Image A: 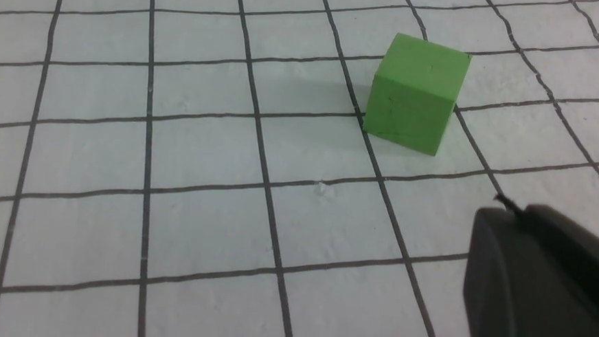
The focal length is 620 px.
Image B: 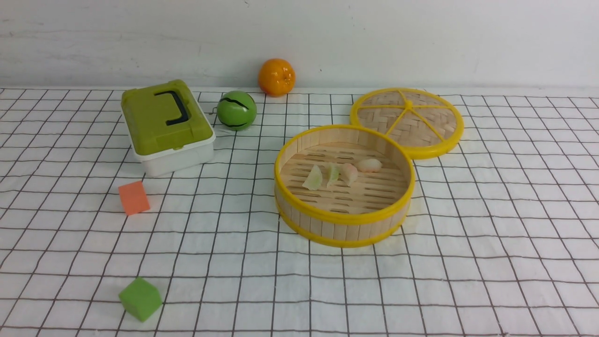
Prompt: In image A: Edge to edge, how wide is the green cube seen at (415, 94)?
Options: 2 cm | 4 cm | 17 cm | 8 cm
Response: 4 cm

